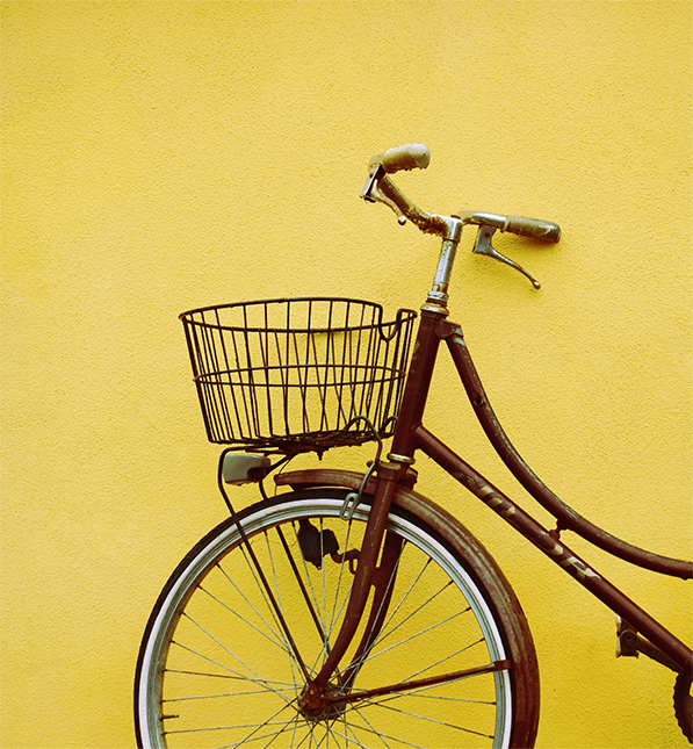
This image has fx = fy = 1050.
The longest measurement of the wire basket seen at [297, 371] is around 0.37 m.
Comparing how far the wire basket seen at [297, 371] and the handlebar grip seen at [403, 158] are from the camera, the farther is the wire basket.
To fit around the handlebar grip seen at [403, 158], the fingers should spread 0.03 m.
